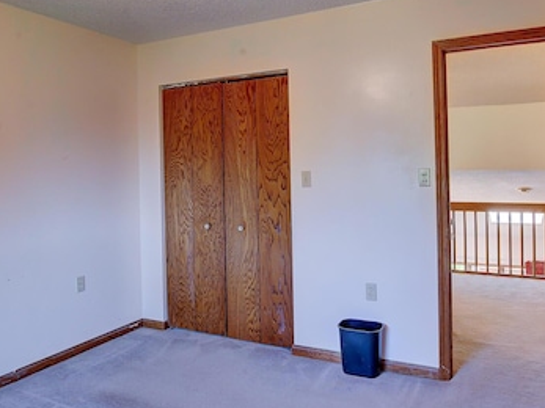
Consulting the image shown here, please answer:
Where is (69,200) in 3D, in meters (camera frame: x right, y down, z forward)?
(-1.48, -0.04, 3.44)

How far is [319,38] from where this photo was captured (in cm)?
324

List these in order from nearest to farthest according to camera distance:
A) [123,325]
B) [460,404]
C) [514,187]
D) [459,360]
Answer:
[460,404] → [459,360] → [123,325] → [514,187]

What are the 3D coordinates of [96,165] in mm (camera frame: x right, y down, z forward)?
(-1367, -306, 3653)

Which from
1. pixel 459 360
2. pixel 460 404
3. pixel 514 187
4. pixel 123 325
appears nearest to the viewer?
pixel 460 404

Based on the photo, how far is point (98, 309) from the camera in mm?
3722

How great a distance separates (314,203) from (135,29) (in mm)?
1906

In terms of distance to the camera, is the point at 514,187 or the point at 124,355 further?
the point at 514,187

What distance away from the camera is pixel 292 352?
11.4ft

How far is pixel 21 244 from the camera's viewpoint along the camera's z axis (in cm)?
311

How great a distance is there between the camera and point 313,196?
3366 millimetres

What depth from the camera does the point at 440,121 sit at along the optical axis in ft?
9.53

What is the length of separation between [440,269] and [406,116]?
983mm

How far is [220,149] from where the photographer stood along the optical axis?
370 centimetres

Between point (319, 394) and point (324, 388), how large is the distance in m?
0.09

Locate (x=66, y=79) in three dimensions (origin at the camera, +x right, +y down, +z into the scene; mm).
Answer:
(-1500, -915, 3385)

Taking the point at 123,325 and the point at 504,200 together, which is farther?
the point at 504,200

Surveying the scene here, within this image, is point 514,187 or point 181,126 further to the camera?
point 514,187

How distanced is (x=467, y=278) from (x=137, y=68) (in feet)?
14.2

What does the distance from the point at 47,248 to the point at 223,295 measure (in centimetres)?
135

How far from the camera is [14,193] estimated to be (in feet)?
10.0

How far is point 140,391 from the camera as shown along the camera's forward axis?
2912mm

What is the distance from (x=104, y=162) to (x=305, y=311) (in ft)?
6.34
